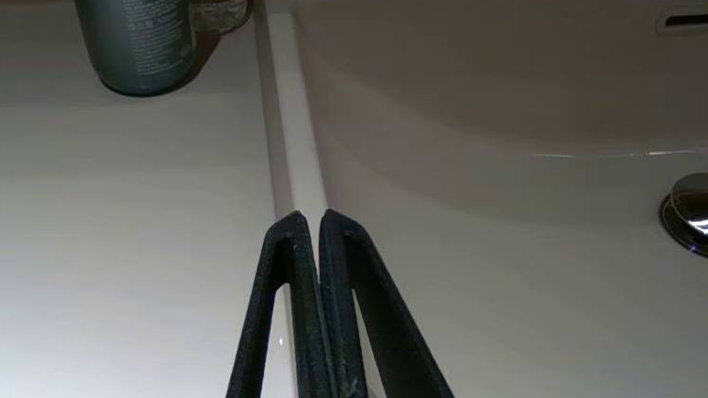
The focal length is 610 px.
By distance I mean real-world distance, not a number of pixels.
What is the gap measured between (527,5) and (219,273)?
293 mm

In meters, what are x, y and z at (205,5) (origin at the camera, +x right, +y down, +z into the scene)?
(-0.116, -0.150, 0.475)

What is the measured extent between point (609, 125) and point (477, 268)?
0.18m

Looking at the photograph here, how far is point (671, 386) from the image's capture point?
1.202 ft

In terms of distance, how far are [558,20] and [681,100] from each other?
123 millimetres

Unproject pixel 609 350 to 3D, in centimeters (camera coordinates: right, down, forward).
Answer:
(15.0, 9.1, 38.0)

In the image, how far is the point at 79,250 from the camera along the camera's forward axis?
0.33 metres

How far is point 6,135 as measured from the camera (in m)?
0.39

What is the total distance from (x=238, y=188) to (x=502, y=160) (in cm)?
21.9

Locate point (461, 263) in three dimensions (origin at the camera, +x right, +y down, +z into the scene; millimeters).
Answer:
(69, 43, 411)

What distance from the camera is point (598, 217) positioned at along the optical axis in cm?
46.2

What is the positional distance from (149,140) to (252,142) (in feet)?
0.23

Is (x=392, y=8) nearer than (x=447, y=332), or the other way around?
(x=447, y=332)

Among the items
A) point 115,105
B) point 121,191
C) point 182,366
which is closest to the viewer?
point 182,366

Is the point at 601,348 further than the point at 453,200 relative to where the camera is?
No

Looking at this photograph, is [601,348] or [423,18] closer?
[601,348]

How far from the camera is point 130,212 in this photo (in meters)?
0.35

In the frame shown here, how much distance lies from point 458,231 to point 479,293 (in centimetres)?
5.2

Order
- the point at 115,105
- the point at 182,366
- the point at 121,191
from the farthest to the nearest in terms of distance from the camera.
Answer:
1. the point at 115,105
2. the point at 121,191
3. the point at 182,366

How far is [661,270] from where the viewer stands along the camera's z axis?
428 millimetres

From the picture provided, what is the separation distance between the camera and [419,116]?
483 millimetres

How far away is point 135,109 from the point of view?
16.64 inches

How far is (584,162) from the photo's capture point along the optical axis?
50.3cm
